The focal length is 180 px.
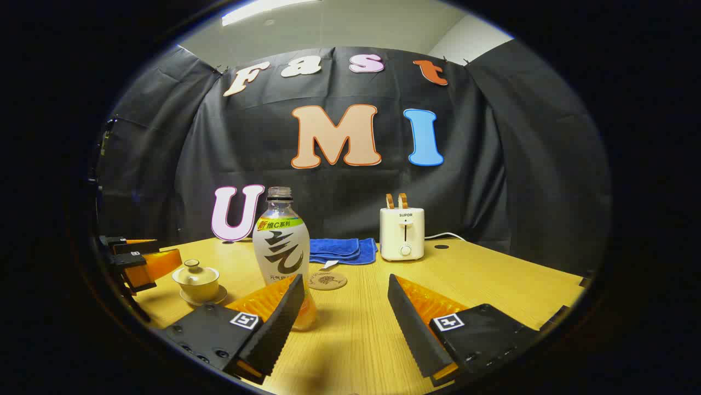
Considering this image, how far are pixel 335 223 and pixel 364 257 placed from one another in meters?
0.278

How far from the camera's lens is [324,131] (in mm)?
733

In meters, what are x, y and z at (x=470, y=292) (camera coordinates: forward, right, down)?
(0.234, 0.226, 0.195)

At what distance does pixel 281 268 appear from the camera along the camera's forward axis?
6.25 inches

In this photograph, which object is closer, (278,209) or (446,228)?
(278,209)

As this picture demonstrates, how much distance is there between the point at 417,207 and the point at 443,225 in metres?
0.166

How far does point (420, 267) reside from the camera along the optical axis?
0.415 m

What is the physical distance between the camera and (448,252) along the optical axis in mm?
512

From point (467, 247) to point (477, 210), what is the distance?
275 millimetres

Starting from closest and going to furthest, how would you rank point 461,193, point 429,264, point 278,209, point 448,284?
point 278,209
point 448,284
point 429,264
point 461,193

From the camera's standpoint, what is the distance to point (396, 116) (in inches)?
27.64

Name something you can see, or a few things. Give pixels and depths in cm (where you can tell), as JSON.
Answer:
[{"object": "coaster", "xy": [327, 281], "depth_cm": 35.7}, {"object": "teacup", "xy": [196, 280]}, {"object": "white toaster", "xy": [403, 232], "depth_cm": 46.5}, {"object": "bottle", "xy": [281, 252], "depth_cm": 15.8}]

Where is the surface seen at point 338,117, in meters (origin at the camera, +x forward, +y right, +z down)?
(0.725, -0.063, -0.446)

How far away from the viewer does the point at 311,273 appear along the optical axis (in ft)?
1.326

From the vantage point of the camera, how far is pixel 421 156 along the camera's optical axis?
70.1cm

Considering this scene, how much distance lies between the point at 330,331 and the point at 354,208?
0.599 meters

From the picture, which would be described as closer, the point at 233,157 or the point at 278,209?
the point at 278,209

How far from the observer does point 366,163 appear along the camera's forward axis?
726 millimetres
